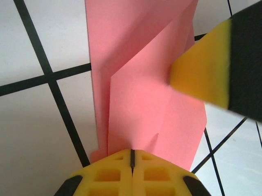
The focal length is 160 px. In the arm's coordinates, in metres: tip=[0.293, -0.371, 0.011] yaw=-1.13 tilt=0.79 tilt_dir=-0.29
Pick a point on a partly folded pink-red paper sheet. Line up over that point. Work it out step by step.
Partly folded pink-red paper sheet: pixel (139, 102)
Going straight down, the gripper lands at: (128, 156)
Offset right in the picture ≈ 0.002 m
Offset up in the picture ≈ 0.032 m
Picture right, in the arm's axes = (cos(yaw), sin(yaw)) = (cos(-1.13), sin(-1.13)) = (0.427, -0.904)
Picture up, in the arm's axes = (-sin(yaw), cos(yaw)) = (0.904, 0.427)
Move = offset right · picture right + offset up · picture up = 0.002 · (0.427, -0.904) + 0.032 · (0.904, 0.427) = (0.030, 0.012) m
Target = tip + move = (0.293, -0.371) + (0.030, 0.012) = (0.323, -0.359) m
Distance to move = √(0.030² + 0.012²) = 0.032 m
Lined up before the move (within 0.02 m)? 0.032 ≥ 0.02, so no
